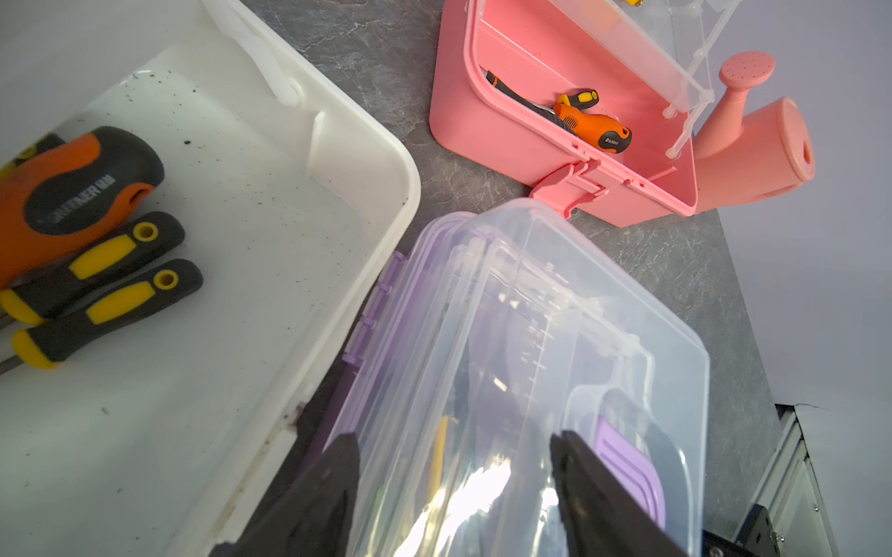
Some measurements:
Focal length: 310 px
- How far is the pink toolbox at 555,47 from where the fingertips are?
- Roughly 35.5 centimeters
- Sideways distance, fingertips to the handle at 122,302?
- 13.8 centimeters left
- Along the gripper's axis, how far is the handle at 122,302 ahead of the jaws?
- Roughly 5.1 centimeters
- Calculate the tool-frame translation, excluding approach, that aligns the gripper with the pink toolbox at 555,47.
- 10.7 centimeters right, 13.7 centimeters up
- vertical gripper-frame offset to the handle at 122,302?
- 1.8 centimeters up
